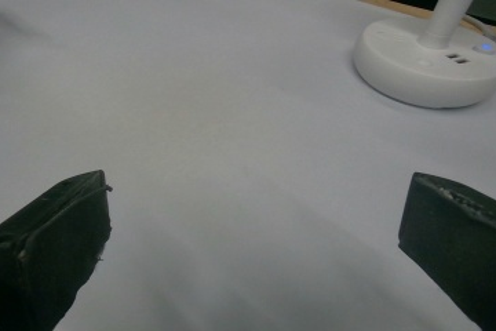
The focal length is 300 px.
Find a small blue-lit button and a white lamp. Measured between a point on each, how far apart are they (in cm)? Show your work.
Small blue-lit button: at (485, 48), depth ≈ 24.7 cm
White lamp: at (426, 61), depth ≈ 23.7 cm
Offset across the image ≈ 5.7 cm
Depth offset = 24.7 − 23.7 = 1.0 cm
Distance = √(offset across the image² + depth offset²) = √(5.7² + 1.0²) = 5.8 cm
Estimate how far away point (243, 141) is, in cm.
21.5
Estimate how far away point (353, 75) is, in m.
0.277
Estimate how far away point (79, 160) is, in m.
0.201
